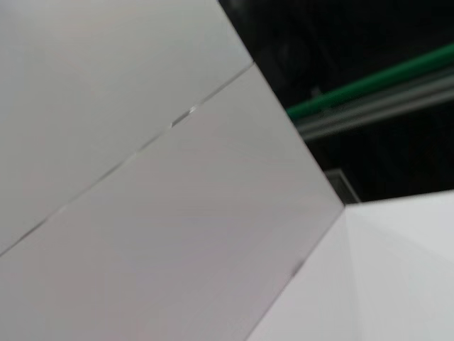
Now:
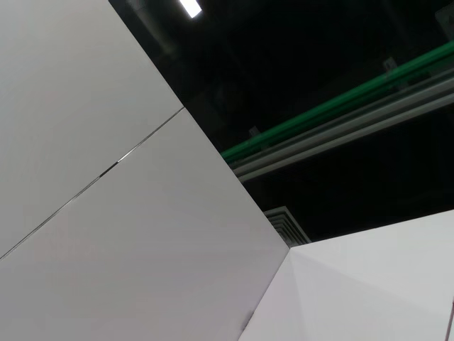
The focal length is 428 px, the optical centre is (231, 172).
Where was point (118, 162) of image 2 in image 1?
[190, 113]
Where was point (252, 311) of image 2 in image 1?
[302, 260]
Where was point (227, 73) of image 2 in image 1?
[294, 29]
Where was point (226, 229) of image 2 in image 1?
[285, 183]
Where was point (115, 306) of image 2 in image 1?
[182, 242]
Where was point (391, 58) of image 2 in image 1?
out of view
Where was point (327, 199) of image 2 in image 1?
[387, 166]
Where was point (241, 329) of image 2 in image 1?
[291, 275]
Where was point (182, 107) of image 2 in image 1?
[253, 63]
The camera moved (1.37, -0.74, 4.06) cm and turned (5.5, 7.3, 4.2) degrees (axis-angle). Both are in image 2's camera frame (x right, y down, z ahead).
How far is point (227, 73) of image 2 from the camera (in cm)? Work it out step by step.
Match in image 1: (294, 29)
Lens distortion: small
With the camera's turn undone = (294, 29) rotated by (-5.5, -7.3, -4.2) degrees = (229, 72)
Disparity in x = 229 - 227 = 2 px, too small to triangulate
Depth by eye ≈ 289.8 cm
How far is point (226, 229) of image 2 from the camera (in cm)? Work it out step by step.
Match in image 1: (285, 183)
Lens distortion: small
With the camera's turn undone = (285, 183) rotated by (-5.5, -7.3, -4.2) degrees = (233, 222)
Disparity in x = 233 - 226 = 7 px, too small to triangulate
Depth by eye ≈ 87.1 cm
